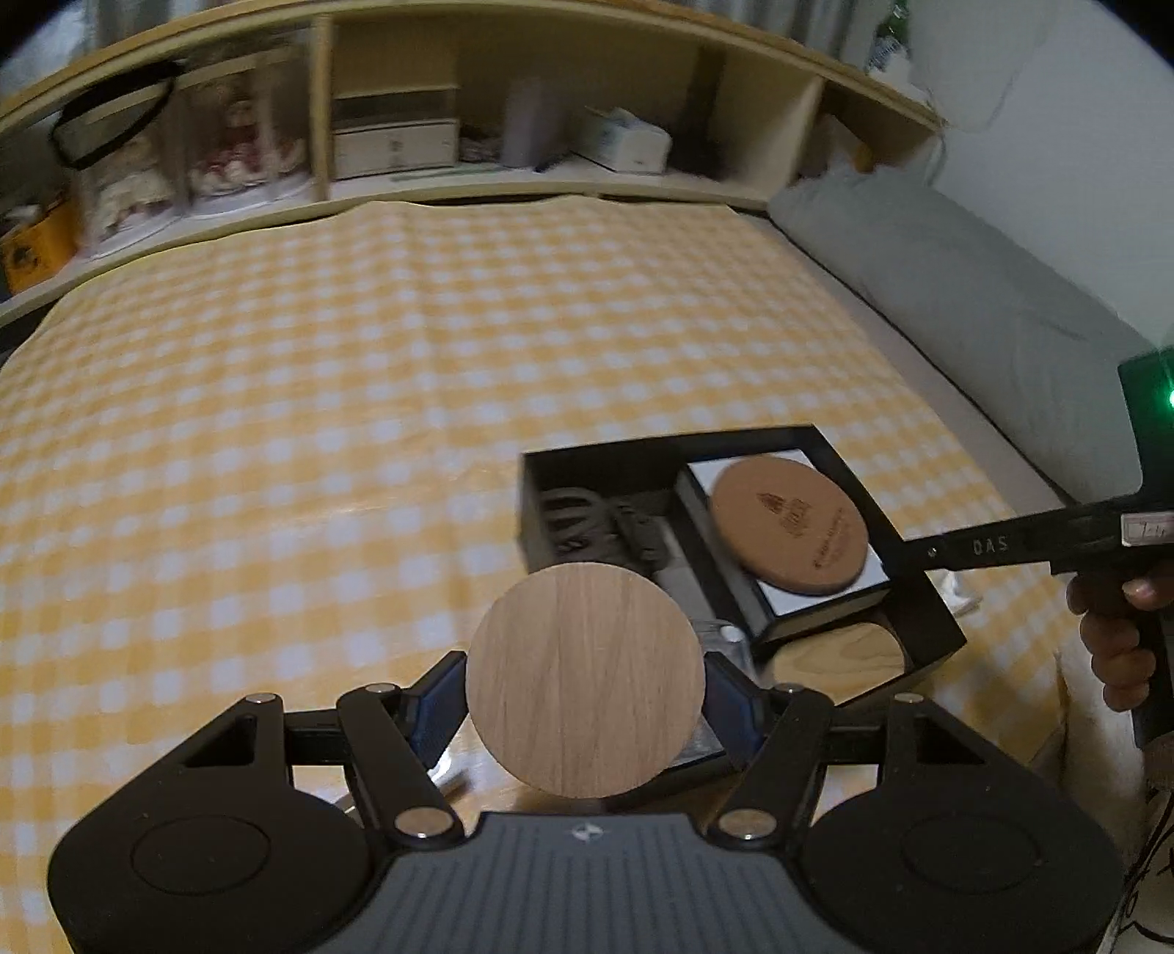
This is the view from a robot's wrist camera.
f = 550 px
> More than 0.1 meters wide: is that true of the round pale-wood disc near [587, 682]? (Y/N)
N
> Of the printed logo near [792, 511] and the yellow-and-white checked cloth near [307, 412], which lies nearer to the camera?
Closer: the printed logo
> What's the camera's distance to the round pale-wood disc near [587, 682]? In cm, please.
12.9 centimeters.
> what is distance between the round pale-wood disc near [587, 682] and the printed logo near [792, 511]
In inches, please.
approx 7.8 inches
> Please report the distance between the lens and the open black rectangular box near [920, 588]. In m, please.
Estimated at 0.261 meters.
